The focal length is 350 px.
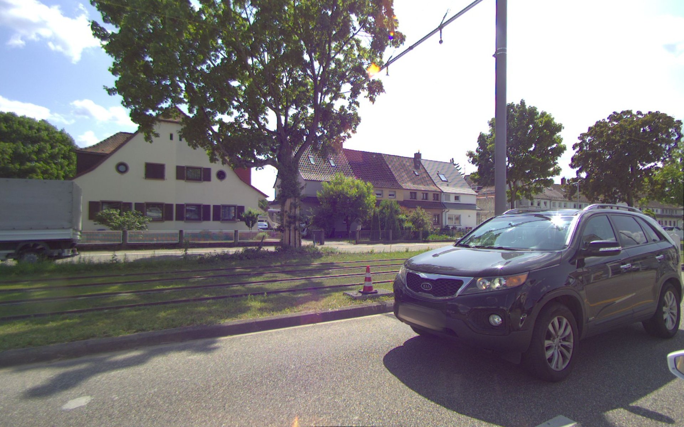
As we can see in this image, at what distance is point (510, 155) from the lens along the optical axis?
2628 cm

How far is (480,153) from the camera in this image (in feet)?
80.0

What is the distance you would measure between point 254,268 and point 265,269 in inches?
31.8

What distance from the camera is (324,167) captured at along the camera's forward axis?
3856 centimetres

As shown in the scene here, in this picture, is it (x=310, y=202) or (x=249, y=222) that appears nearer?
(x=249, y=222)

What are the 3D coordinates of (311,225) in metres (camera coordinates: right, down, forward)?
(-3.03, 0.86, 32.34)

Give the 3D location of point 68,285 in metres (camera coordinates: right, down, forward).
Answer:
(-6.23, 1.50, 7.91)

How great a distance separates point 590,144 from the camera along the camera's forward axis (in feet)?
116

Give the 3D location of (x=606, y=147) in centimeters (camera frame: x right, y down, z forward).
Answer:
(2450, -619, 3281)

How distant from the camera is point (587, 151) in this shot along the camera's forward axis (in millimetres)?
34075

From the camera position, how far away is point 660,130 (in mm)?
31423

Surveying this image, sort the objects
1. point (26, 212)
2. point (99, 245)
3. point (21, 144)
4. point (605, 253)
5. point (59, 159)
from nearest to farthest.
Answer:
point (605, 253) → point (26, 212) → point (99, 245) → point (21, 144) → point (59, 159)

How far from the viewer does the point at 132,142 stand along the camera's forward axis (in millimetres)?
24636

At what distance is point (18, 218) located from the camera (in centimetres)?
1110

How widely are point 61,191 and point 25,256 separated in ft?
7.30

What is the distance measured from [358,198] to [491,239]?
94.1ft

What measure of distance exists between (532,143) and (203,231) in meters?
23.0

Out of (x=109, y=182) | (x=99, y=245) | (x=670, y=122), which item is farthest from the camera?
(x=670, y=122)

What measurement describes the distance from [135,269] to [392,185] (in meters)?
33.6

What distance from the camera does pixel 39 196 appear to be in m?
11.4

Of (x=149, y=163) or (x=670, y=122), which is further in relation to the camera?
(x=670, y=122)

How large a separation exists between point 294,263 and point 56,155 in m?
36.7

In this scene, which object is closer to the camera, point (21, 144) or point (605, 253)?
point (605, 253)
